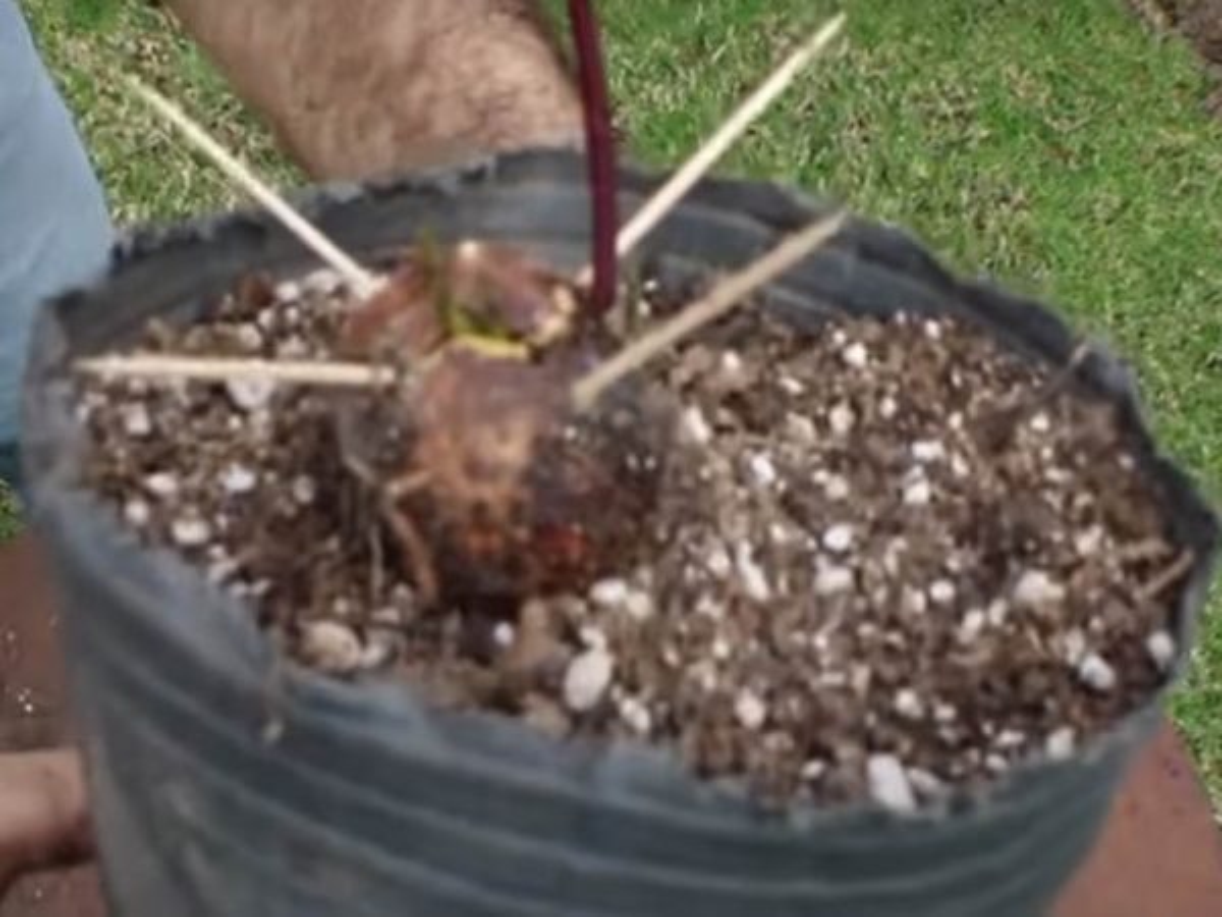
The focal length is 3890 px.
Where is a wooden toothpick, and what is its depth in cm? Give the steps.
Location: (241, 371)
Endpoints: (74, 363), (396, 375)
Span in pixels = √((396 - 74)² + (375 - 363)²) = 322 px
Actual span ≈ 4.8 cm
Distance from the camera = focal length × actual span / span in pixels = 3890 × 4.8 / 322 = 58.0 cm
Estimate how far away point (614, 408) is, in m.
0.587
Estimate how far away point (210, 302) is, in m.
0.640
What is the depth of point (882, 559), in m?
0.605
